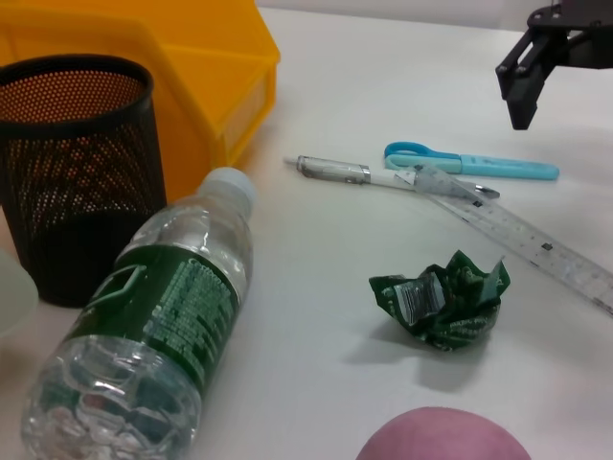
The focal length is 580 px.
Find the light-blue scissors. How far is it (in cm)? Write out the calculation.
Pixel: (479, 164)
Opposite edges: (384, 154), (558, 169)
Size in the image = sqrt((558 - 384)^2 + (169 - 154)^2) = 175 px
True size ≈ 12.3 cm
Depth = focal length * true size / size in the image = 580 * 12.3 / 175 = 40.8 cm
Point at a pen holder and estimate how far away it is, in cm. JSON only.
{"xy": [77, 172], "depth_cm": 25.9}
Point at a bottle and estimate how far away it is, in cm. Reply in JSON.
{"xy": [162, 316], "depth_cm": 21.7}
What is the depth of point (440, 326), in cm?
27.5
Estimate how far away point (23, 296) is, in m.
0.234
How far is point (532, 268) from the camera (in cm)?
33.5
